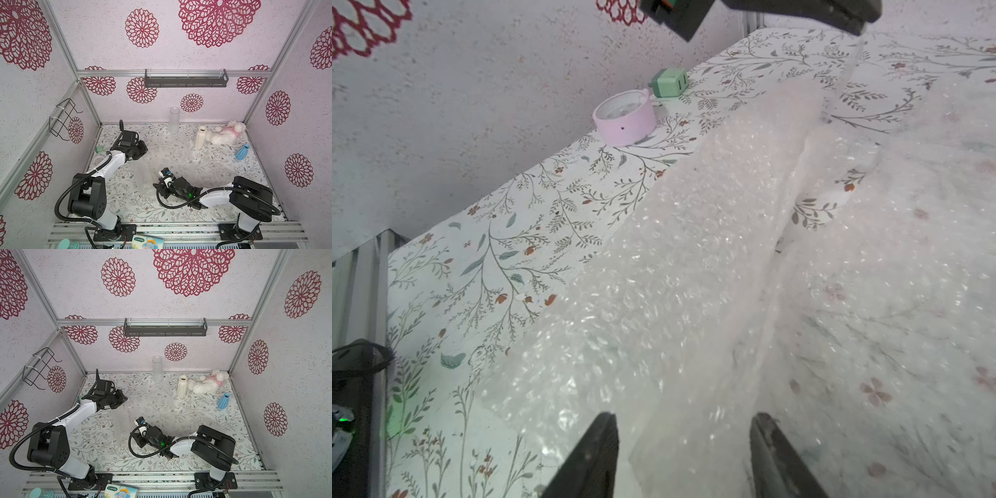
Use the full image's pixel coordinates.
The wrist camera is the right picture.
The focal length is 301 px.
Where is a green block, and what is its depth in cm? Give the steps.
Location: (669, 83)
Edges: (650, 86), (687, 81)
Size in pixels = sqrt((687 - 650)^2 + (86 - 81)^2) = 37 px
True size ≈ 5.9 cm
Distance from the camera = focal length * true size / size in pixels = 301 * 5.9 / 37 = 48.0 cm
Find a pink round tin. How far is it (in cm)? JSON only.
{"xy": [625, 118], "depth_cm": 39.3}
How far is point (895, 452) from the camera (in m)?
0.149
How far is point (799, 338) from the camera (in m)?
0.195
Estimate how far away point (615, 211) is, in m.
0.329
